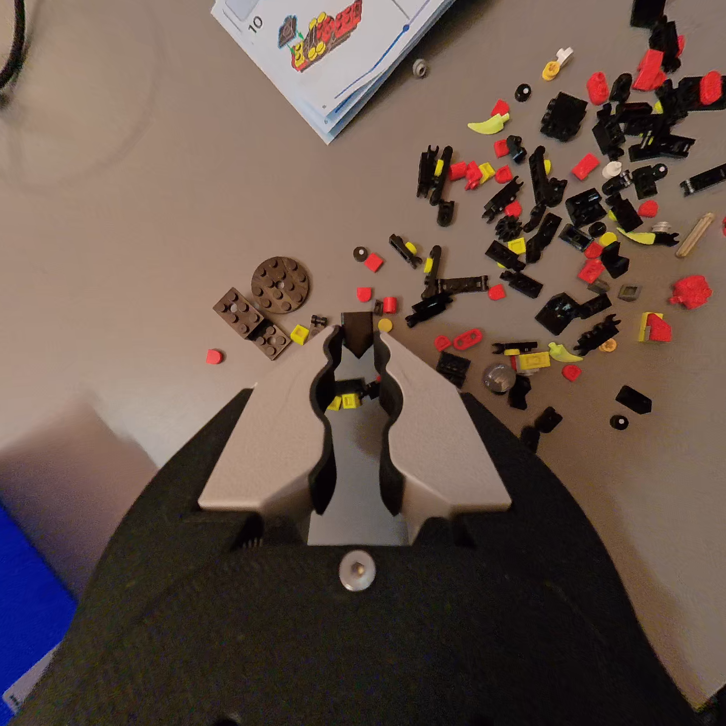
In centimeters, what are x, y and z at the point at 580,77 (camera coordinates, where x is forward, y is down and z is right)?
(16.9, -15.9, 12.1)

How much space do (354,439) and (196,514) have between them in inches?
4.54

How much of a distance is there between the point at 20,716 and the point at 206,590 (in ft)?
0.079

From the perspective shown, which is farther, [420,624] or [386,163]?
[386,163]

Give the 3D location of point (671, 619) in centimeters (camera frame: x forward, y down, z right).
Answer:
(16.7, 14.0, 16.9)

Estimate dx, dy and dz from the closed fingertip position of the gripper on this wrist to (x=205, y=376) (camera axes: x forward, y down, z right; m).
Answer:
(0.022, 0.022, -0.091)

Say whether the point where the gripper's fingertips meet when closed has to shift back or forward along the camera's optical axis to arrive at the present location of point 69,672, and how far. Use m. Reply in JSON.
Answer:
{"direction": "back", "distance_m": 0.110}

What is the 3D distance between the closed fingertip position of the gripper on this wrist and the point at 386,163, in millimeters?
102

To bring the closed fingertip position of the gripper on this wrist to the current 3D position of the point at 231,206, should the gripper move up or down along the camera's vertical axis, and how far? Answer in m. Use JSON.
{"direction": "up", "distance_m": 0.076}

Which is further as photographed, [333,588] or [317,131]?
[317,131]

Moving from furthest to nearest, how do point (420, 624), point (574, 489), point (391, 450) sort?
point (574, 489) → point (391, 450) → point (420, 624)

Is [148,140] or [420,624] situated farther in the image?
[148,140]

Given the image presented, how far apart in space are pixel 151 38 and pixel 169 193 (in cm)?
9.1

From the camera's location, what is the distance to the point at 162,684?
3.9cm

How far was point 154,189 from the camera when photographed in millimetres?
176

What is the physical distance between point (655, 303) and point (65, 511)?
0.354 m

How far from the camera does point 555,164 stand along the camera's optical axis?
0.170 m

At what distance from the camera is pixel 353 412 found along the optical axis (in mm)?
173

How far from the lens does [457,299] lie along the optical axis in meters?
0.172

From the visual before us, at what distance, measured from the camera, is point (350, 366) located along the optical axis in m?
0.173

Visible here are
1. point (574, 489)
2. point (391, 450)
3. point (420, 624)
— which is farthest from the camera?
point (574, 489)

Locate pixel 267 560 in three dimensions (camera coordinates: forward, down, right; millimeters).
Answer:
(51, 33, -16)

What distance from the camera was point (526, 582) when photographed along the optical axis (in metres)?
0.049

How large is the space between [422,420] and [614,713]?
0.185 ft

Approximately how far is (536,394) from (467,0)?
0.736 feet

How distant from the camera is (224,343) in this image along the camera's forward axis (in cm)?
17.5

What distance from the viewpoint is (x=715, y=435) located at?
0.547 feet
